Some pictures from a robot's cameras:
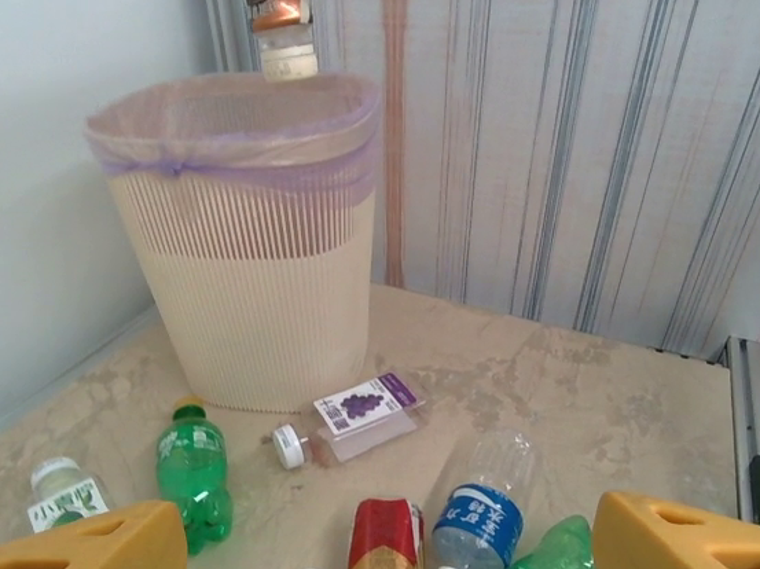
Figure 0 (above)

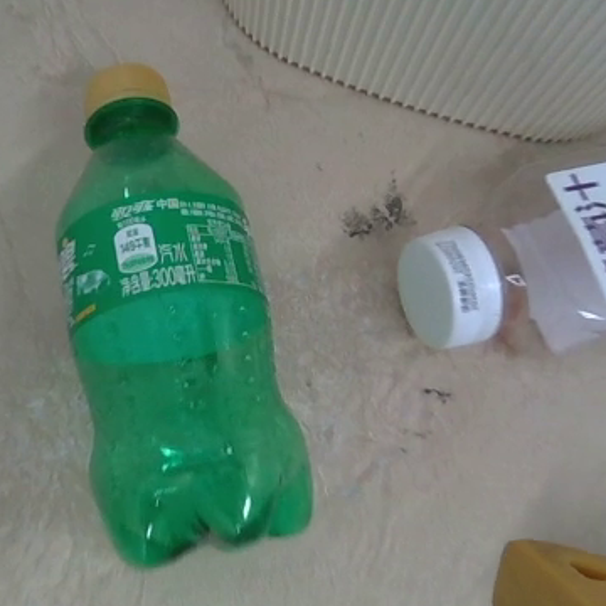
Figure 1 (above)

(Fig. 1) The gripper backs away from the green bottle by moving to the right.
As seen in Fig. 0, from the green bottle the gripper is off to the right.
